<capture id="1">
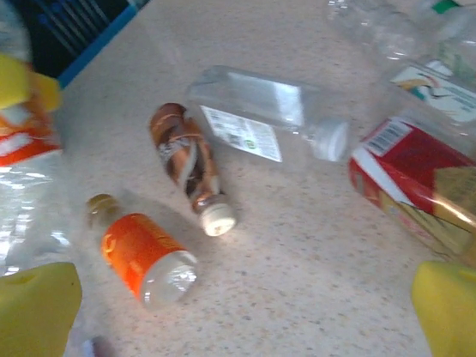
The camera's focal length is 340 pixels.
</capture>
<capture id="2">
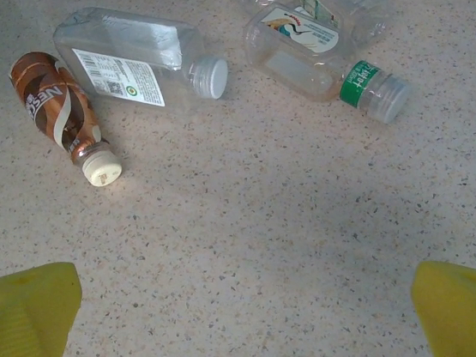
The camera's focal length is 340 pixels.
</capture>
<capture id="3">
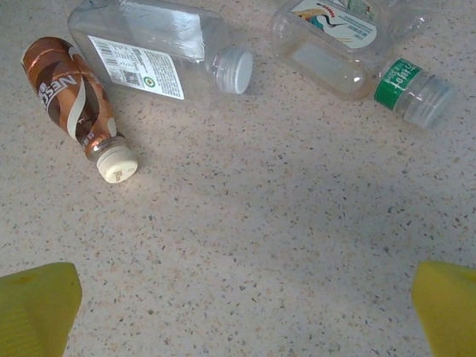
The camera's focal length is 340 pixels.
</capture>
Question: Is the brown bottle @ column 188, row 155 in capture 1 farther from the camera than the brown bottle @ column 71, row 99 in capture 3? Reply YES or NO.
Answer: YES

